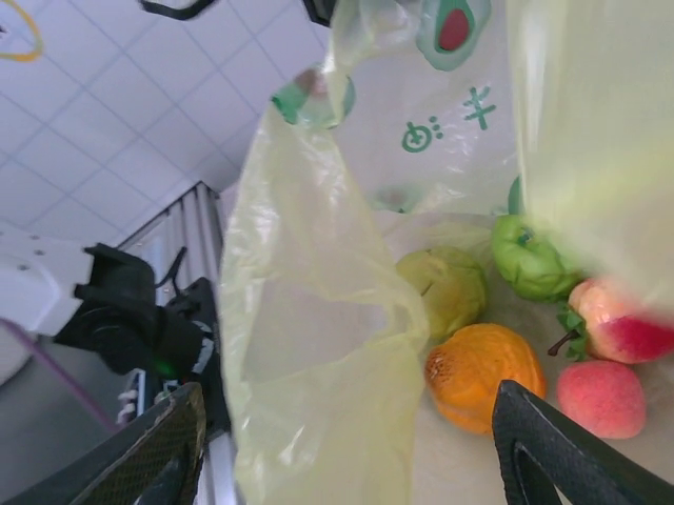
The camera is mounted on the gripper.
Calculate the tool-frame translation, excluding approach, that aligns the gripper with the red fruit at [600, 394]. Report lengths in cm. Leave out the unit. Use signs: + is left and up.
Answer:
(-13.2, -8.6)
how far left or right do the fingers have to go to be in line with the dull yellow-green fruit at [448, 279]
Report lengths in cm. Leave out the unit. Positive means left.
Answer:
-6.5
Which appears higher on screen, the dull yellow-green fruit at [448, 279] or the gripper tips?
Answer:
the dull yellow-green fruit at [448, 279]
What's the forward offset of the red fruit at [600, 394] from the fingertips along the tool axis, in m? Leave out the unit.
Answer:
0.090
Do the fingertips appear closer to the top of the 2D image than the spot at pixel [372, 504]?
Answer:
yes
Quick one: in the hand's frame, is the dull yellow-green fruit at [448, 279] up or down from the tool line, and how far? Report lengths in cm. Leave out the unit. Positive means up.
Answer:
-5.9
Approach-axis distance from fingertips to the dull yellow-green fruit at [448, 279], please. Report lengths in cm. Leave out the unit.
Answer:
16.2
